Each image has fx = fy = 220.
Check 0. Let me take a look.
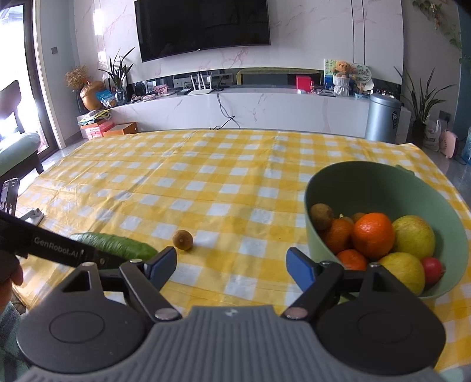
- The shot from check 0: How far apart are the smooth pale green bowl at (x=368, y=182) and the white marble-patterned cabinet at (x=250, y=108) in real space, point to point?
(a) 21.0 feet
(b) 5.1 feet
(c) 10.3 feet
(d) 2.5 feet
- b
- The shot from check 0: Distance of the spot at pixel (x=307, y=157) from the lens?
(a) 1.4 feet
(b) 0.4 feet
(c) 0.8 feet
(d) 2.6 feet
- a
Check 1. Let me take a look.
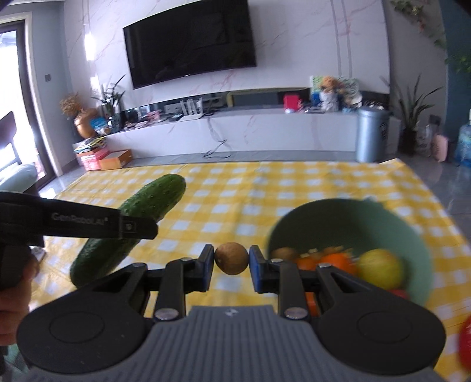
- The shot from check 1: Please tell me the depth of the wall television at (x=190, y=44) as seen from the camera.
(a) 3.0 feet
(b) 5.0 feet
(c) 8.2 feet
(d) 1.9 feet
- b
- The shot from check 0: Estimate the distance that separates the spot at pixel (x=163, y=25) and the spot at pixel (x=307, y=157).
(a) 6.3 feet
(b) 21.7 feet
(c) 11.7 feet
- a
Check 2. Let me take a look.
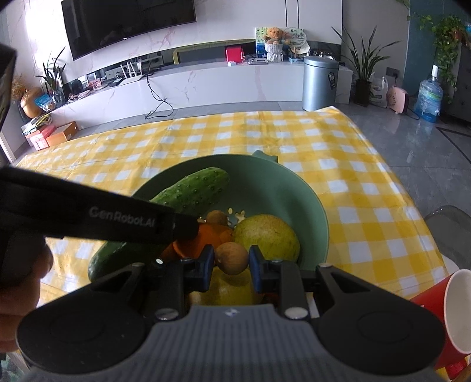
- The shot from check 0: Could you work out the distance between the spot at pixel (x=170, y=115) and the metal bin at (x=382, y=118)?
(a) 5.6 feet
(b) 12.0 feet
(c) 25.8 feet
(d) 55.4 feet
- a
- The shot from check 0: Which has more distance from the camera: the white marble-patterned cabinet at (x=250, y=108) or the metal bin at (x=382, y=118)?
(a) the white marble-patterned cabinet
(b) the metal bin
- a
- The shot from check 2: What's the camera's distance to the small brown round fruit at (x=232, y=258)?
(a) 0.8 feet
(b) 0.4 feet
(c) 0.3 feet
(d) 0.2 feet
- b
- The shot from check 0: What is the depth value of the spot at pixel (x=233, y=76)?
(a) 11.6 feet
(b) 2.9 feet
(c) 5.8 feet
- c
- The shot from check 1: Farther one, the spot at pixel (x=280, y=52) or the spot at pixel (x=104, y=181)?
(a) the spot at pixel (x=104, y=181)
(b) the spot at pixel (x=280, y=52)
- b
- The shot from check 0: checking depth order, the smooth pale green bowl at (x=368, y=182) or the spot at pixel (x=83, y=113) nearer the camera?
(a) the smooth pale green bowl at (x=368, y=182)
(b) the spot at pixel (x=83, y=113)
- a
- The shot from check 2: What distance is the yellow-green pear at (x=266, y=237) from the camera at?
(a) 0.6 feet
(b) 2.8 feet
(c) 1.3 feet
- a
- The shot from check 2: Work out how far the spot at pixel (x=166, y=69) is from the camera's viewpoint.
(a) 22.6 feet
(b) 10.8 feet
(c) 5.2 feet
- c
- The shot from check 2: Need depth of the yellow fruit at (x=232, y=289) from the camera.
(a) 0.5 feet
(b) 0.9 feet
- a
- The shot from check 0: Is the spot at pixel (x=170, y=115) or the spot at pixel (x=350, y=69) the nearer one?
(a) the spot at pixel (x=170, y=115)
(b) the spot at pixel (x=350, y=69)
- b
